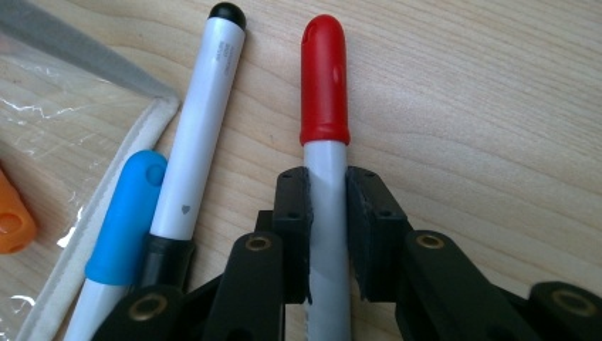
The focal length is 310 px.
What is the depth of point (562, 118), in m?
0.11
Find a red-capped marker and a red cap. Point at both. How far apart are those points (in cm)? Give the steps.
Red-capped marker: pixel (324, 131), depth ≈ 8.6 cm
Red cap: pixel (323, 44), depth ≈ 9.0 cm
Difference in the image plane ≈ 2.6 cm
Depth difference = 9.0 − 8.6 = 0.4 cm
Total distance = √(difference in the image plane² + depth difference²) = √(2.6² + 0.4²) = 2.6 cm
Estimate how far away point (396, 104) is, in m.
0.12
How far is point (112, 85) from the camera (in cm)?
13.0
